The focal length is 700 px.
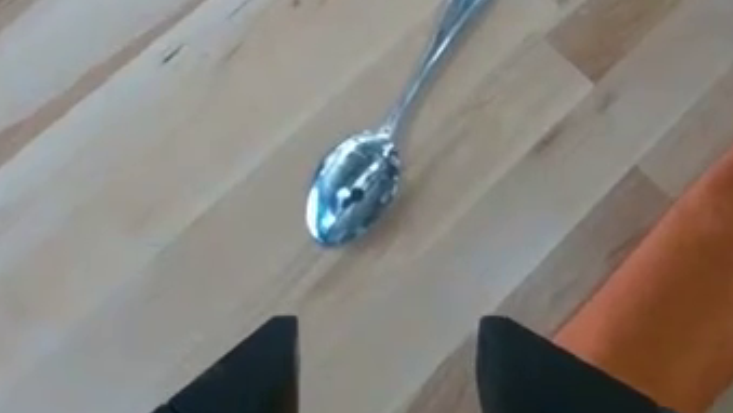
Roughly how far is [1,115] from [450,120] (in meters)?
0.234

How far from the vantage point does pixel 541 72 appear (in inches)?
15.28

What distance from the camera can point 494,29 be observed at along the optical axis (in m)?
0.392

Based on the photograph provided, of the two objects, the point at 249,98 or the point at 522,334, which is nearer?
the point at 522,334

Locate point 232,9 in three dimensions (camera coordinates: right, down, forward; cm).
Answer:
(-7.3, -10.7, 38.1)

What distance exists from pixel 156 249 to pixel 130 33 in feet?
0.393

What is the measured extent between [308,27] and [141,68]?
0.092 m

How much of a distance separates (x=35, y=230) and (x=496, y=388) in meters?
0.306

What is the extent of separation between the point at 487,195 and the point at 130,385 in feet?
0.660

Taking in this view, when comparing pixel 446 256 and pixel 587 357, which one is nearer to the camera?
pixel 587 357

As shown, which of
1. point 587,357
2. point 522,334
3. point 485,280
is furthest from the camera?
point 485,280

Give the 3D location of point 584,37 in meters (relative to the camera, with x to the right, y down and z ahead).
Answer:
(0.120, -0.093, 0.396)

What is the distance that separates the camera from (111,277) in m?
0.338

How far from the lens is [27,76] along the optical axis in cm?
36.1

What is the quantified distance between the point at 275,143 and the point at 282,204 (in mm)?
33

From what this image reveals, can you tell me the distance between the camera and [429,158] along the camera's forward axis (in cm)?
36.9

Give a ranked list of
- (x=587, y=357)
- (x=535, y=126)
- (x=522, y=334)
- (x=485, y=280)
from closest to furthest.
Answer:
1. (x=522, y=334)
2. (x=587, y=357)
3. (x=485, y=280)
4. (x=535, y=126)

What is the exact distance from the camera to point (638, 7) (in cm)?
40.4

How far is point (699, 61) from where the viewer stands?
0.399m

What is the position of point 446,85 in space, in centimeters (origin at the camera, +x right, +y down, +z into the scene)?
(4.2, -6.5, 38.1)

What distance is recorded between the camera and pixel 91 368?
0.327 m

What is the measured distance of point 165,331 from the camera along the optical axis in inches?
13.16

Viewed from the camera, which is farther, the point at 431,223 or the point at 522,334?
the point at 431,223
